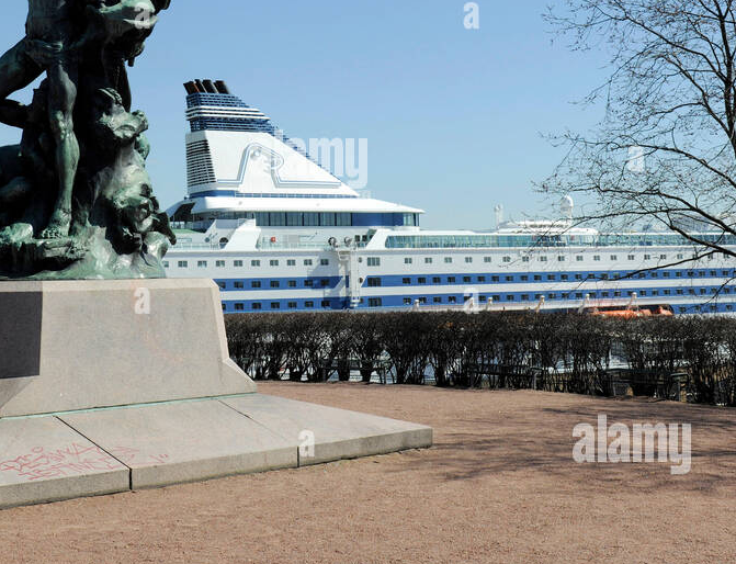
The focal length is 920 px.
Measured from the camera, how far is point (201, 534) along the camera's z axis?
6.13 metres

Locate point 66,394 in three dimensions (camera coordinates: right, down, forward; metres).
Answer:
(-2.73, 1.01, 8.26)

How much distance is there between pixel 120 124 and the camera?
9559mm

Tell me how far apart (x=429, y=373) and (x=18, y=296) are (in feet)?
42.5

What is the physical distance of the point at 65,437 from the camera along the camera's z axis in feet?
25.3

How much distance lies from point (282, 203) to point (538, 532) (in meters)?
36.0

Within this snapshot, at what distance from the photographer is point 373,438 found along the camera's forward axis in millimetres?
9120

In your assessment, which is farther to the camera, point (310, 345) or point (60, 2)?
point (310, 345)

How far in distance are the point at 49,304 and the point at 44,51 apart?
2.93 metres

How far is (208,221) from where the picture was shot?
40380mm

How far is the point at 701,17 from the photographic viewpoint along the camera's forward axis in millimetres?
17850

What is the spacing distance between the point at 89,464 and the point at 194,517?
4.20ft

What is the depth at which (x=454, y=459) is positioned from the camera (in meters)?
9.08

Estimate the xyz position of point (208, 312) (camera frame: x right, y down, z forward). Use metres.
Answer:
(-1.65, 0.31, 9.45)

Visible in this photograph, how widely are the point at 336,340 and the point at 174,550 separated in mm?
12839

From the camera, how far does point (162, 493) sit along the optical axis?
735 cm

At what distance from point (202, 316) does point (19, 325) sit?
1850mm

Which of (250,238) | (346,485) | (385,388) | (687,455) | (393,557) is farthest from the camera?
(250,238)

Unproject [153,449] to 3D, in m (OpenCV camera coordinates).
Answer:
(-1.83, 1.41, 7.84)

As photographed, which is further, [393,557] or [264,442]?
[264,442]

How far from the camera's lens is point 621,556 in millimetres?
5771

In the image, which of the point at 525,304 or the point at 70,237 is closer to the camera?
the point at 70,237

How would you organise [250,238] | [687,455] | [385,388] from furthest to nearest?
[250,238]
[385,388]
[687,455]
